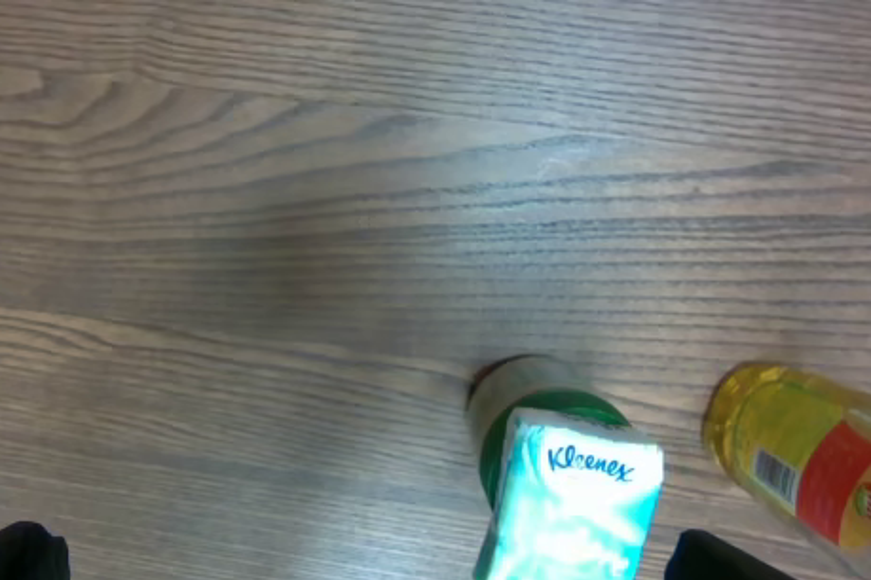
[request] For someone facing the camera, would it be right to tell them the Kleenex pack near (579,484) is on their left compared to the bottle near (813,444)?
[reply] no
[request] Should the operator aim the camera further right or left to push the Kleenex pack near (579,484) out of the frame sooner?
[reply] left
[request] For the quickest grab of the bottle near (813,444), should the gripper parked at the left or right edge of the picture be used?
[reply] right
